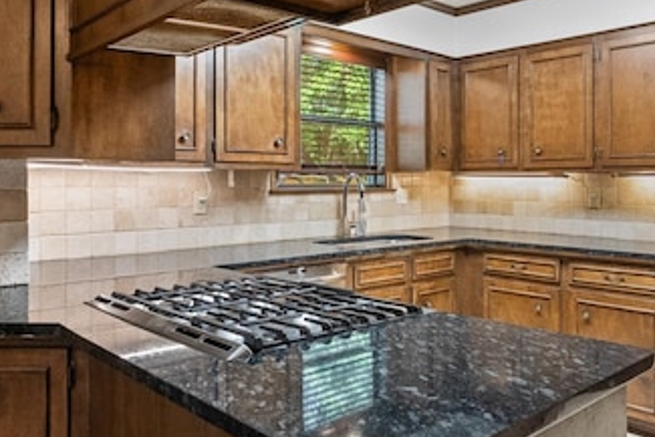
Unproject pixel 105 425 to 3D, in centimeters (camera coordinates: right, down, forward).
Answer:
(-55, 52, 165)

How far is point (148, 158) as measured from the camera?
2.34 metres

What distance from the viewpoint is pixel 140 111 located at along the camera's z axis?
2280 millimetres

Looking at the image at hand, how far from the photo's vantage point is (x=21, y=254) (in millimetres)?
2451

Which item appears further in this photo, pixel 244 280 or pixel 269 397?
pixel 244 280

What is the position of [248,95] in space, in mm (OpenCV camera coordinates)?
(-402, -643, 3256)

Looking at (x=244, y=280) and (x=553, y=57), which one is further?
(x=553, y=57)

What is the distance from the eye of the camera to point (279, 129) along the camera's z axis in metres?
3.40

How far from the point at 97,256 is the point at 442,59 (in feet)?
9.08

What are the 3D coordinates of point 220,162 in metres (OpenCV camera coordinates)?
(-0.53, -0.29, 3.16)

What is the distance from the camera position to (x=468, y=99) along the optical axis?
178 inches

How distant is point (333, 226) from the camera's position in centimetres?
416

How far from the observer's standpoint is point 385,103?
14.8 feet

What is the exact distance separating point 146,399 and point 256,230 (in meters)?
2.33

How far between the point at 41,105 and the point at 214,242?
157 cm

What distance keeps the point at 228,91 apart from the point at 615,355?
238 cm

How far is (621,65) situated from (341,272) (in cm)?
209

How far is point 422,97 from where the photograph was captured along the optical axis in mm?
4420

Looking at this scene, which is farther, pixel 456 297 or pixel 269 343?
pixel 456 297

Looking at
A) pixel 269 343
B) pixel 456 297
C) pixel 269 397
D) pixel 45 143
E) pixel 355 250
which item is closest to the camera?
pixel 269 397

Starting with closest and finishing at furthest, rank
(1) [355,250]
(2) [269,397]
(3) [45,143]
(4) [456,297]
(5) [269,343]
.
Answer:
(2) [269,397] → (5) [269,343] → (3) [45,143] → (1) [355,250] → (4) [456,297]

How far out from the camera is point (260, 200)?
3767 millimetres

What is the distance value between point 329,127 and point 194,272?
1.94 metres
